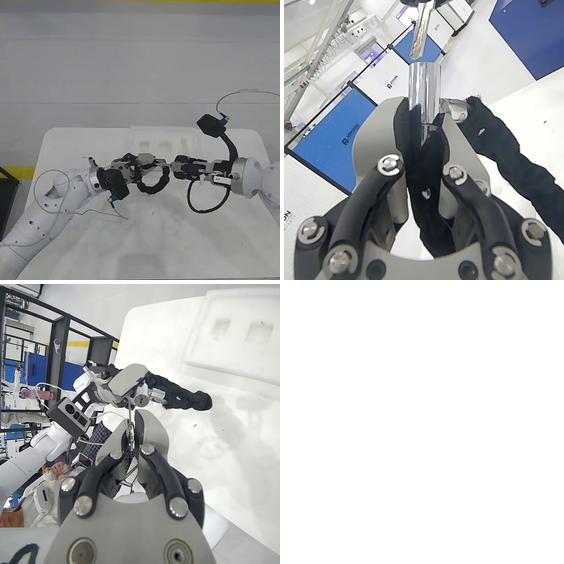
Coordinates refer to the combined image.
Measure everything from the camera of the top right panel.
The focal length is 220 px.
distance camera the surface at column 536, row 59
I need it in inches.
25 in
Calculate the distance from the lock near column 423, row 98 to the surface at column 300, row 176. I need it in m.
2.93 m
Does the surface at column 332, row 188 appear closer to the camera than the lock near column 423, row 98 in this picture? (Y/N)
N
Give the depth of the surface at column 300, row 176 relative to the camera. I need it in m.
2.61 m
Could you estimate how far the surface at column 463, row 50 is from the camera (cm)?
435 cm
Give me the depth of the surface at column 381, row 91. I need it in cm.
387 cm
